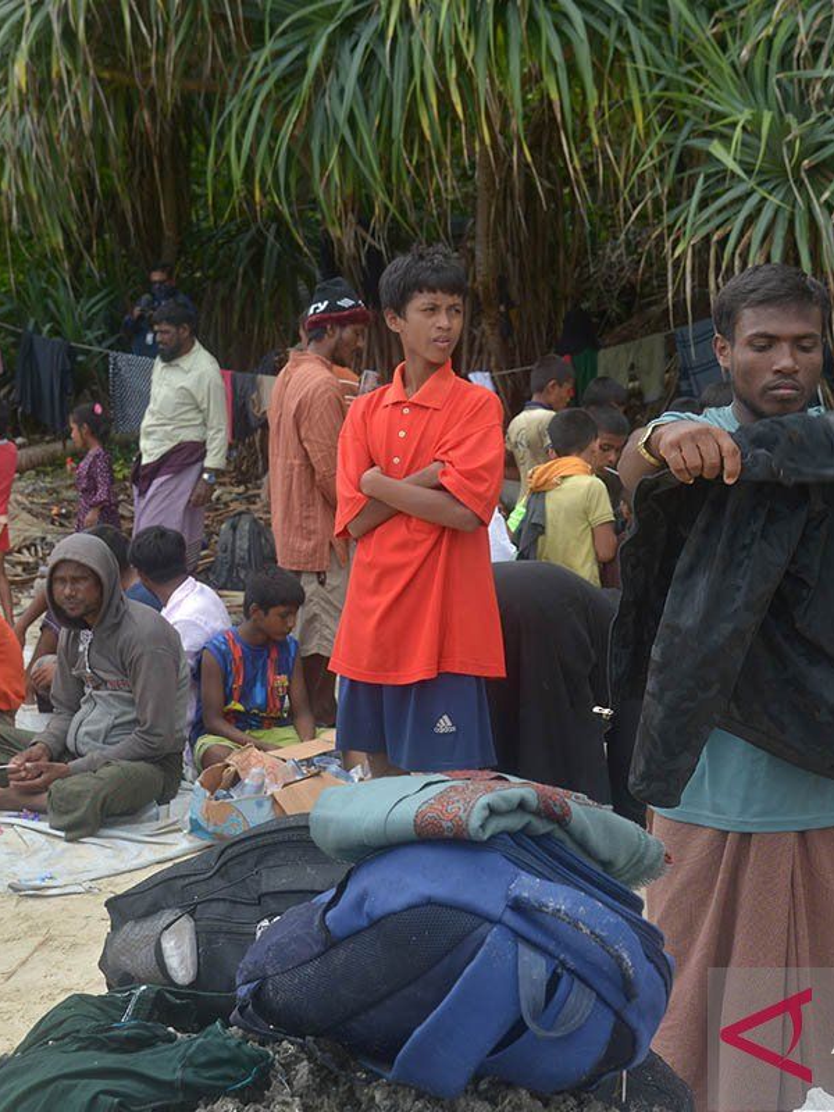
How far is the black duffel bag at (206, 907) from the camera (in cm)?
218.8
